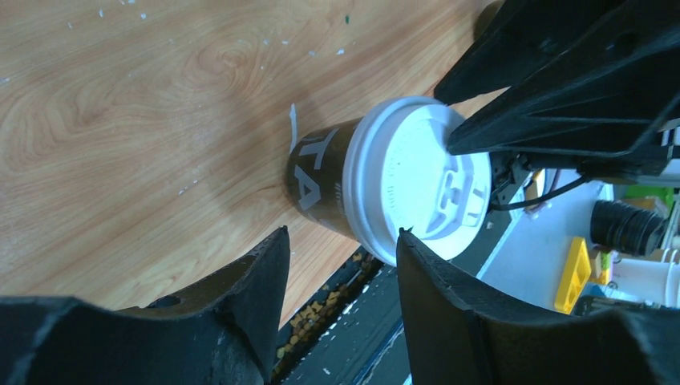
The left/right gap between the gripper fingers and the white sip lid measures 34 millimeters to the right.
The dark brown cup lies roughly 58 millimeters from the fingertips.
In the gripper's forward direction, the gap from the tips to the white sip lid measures 26 millimeters.
